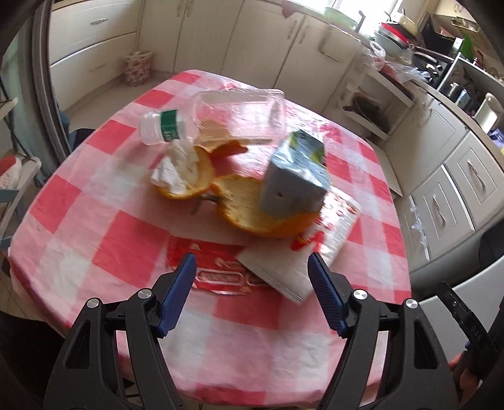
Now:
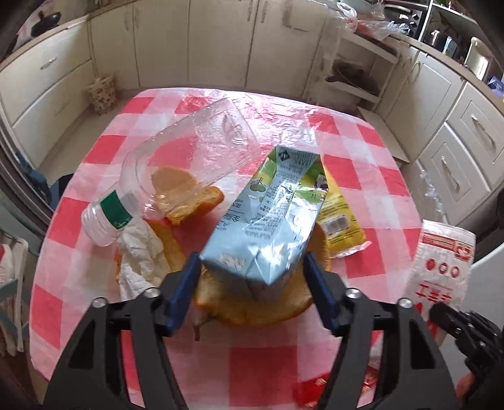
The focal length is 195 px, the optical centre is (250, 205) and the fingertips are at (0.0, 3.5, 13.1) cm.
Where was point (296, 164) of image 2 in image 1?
[309, 144]
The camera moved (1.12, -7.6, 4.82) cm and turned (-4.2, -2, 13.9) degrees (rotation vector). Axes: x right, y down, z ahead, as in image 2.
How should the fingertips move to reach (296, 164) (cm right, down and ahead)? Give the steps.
In image 1: (309, 144)
Lens distortion: too large to triangulate
Depth by eye: about 14.2 cm
Right of the camera: about 3.5 cm
Down from the camera: about -3.0 cm
Offset = (right, down, depth) - fingertips = (3.5, -3.0, 14.2) - (0.0, 3.5, 13.1) = (3.5, -6.5, 1.1) cm
Between the fingers? no
